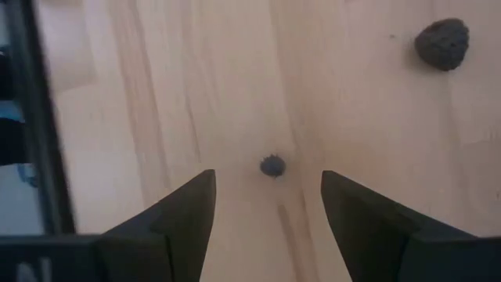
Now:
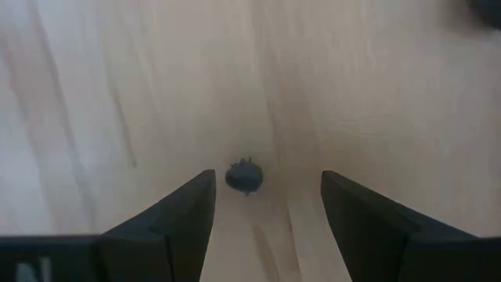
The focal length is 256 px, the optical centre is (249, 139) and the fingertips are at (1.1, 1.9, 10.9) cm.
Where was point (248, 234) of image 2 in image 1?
[274, 211]
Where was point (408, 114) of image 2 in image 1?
[384, 126]
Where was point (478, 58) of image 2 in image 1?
[427, 87]
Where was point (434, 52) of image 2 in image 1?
[397, 83]
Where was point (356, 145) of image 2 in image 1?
[349, 146]
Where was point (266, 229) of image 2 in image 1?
[287, 207]
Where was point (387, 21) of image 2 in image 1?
[365, 62]
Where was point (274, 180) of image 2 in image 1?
[293, 169]
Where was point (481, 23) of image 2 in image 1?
[426, 64]
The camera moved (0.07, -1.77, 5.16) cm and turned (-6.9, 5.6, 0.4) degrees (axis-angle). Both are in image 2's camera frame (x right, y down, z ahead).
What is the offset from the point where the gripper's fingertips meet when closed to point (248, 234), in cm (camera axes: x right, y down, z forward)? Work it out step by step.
Same point in image 1: (274, 211)
Lens distortion: small
Without the rotation = (274, 211) rotated by (6.9, -5.6, -0.4) degrees = (249, 178)
Shift in y = 178 - 234 = -56 px
Pixels from centre = 178 - 139 = 39 px
Depth = (focal length * move down - pixels from centre * move ahead) / shift = (256 * (-1.77) - 39 * 5.16) / (-56) = (-453.12 - 201.24) / (-56) = -654.36 / (-56) = 11.7 cm
Right of the camera = (x - centre x) * depth / focal length = (248 - 249) * 11.7 / 256 = 0.0 cm
Down from the camera = (y - centre y) * depth / focal length = (234 - 139) * 11.7 / 256 = 4.3 cm
Offset = (right, down, depth) - fingertips = (0.0, 4.3, 11.7) - (1.1, 1.9, 10.9) = (-1.1, 2.4, 0.8) cm
Is that point where the fingertips would close? no
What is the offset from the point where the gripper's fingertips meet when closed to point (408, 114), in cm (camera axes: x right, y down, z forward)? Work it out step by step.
Same point in image 1: (384, 126)
Lens distortion: small
Without the rotation = (384, 126) rotated by (6.9, -5.6, -0.4) degrees = (355, 95)
Shift in x = 355 - 408 = -53 px
Pixels from centre = 355 - 249 = 106 px
Depth = (focal length * move right - pixels from centre * move ahead) / shift = (256 * 0.07 - 106 * 5.16) / (-53) = (17.92 - 546.96) / (-53) = -529.04 / (-53) = 10.0 cm
Right of the camera = (x - centre x) * depth / focal length = (408 - 249) * 10.0 / 256 = 6.2 cm
Down from the camera = (y - centre y) * depth / focal length = (114 - 139) * 10.0 / 256 = -1.0 cm
Offset = (right, down, depth) - fingertips = (6.2, -1.0, 10.0) - (1.1, 1.9, 10.9) = (5.1, -2.9, -0.9) cm
Is that point where the fingertips would close? no
